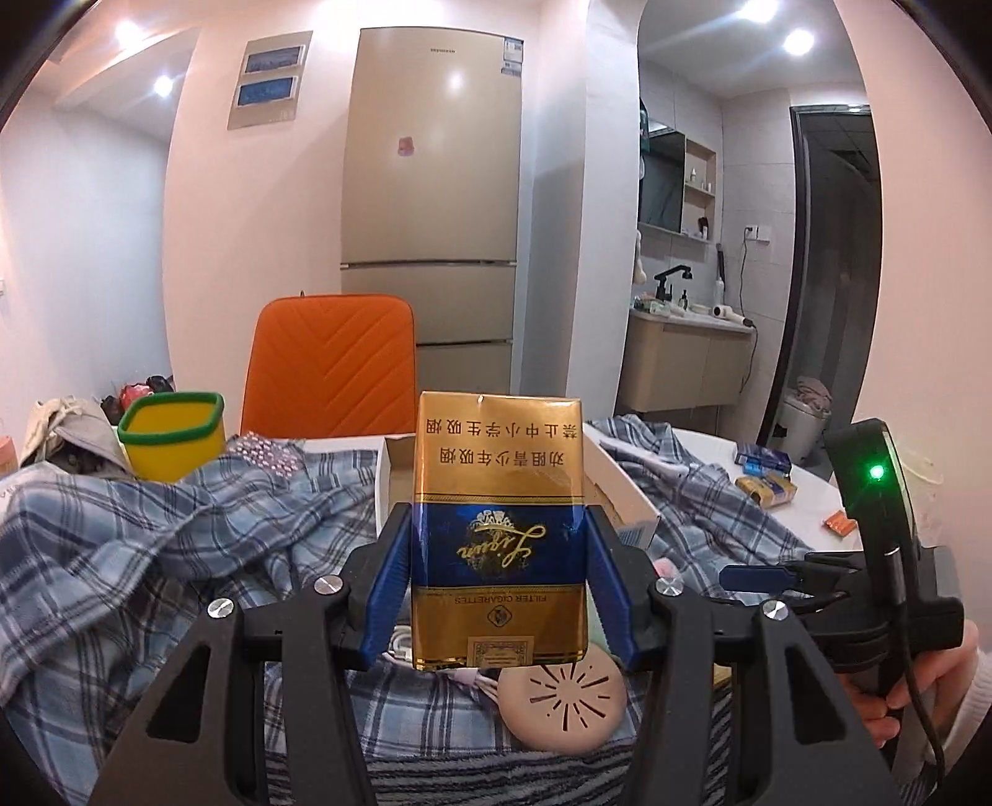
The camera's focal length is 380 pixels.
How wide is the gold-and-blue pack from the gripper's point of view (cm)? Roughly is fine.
5
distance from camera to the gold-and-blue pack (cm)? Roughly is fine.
10
